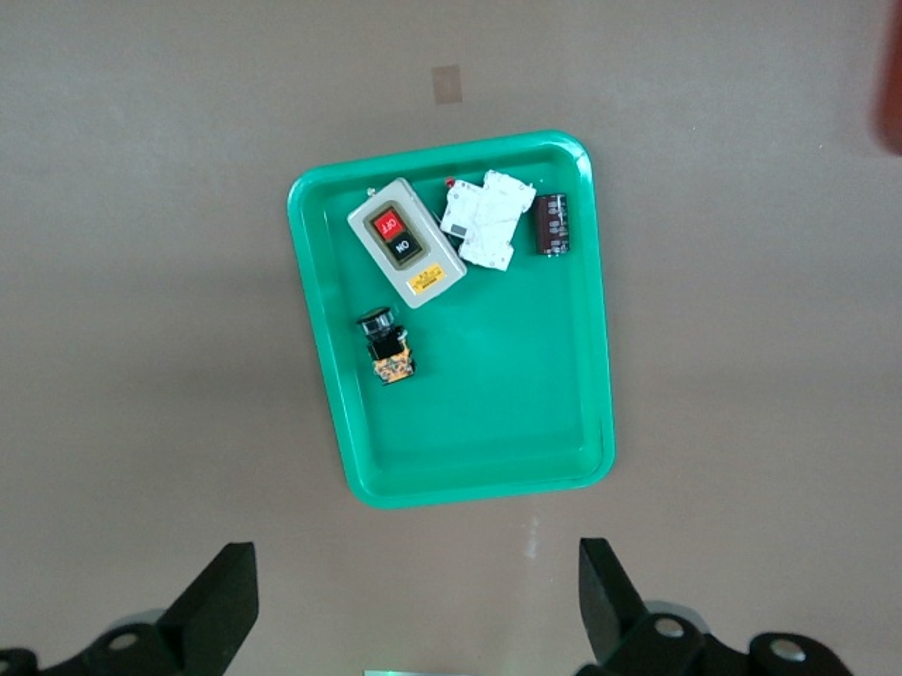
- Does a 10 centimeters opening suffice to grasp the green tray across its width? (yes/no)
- No
